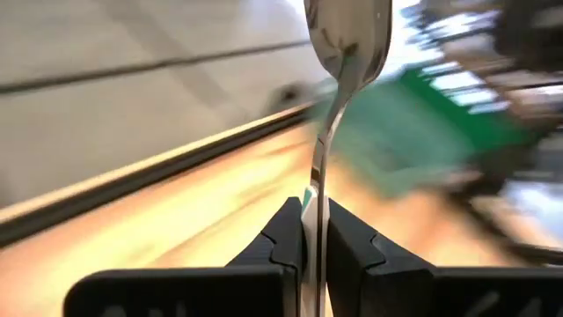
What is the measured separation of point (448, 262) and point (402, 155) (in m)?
0.246

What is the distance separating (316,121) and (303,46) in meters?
2.770

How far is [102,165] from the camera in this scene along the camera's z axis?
132.2cm

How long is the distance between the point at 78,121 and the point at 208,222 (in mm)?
1428

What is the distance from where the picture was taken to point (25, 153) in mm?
1235

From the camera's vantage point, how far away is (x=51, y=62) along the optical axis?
5.369ft

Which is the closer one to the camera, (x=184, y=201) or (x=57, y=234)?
(x=57, y=234)

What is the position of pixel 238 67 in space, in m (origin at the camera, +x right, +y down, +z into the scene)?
(-0.374, -0.772, 2.338)

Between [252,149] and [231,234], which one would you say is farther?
[252,149]

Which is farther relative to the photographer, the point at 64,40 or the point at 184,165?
the point at 64,40

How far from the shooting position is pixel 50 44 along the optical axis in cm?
172.4

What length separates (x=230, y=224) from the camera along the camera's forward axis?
40.7 cm

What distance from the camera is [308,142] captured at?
601mm

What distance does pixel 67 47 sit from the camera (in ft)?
5.776

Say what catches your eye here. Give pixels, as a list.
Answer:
- spoon (345, 53)

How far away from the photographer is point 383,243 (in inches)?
2.72

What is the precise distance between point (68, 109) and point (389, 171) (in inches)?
64.78

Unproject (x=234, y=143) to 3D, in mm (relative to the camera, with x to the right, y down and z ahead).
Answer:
(-88, -32, 505)
